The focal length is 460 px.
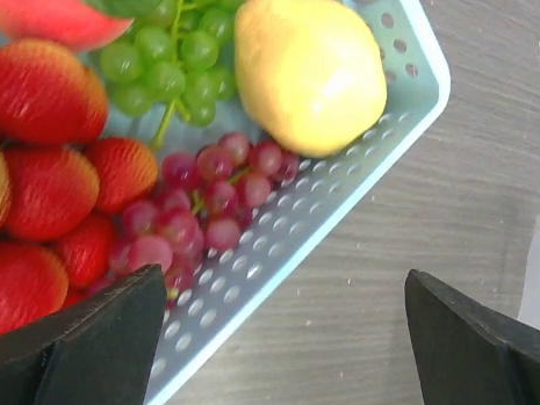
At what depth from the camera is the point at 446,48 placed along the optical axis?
1.156ft

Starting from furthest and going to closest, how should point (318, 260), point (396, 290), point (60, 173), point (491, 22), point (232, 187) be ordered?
1. point (491, 22)
2. point (396, 290)
3. point (318, 260)
4. point (232, 187)
5. point (60, 173)

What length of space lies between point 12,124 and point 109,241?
0.07 m

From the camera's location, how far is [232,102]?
271mm

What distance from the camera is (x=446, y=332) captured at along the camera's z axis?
0.353ft

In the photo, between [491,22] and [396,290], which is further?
[491,22]

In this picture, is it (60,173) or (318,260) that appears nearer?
(60,173)

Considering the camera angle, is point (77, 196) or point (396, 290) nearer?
point (77, 196)

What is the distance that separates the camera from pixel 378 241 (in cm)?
33.6

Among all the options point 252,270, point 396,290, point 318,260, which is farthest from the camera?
point 396,290

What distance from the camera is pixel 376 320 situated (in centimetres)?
34.2

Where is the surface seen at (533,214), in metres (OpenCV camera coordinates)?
(0.254, 0.011, 0.424)

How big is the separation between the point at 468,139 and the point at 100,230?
0.980 ft

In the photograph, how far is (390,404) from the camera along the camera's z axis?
1.171 ft

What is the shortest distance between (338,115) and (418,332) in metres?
0.12

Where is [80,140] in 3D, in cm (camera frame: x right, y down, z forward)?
(-8.4, -2.7, 20.7)

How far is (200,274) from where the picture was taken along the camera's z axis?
226mm

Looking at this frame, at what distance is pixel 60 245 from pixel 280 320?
154 millimetres

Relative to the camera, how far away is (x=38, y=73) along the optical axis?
0.542ft

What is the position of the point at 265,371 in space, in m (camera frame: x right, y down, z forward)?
(-0.003, 0.114, 0.300)

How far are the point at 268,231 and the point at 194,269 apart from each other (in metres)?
0.04

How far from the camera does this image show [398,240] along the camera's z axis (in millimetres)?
346

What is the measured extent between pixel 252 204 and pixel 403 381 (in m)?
0.23
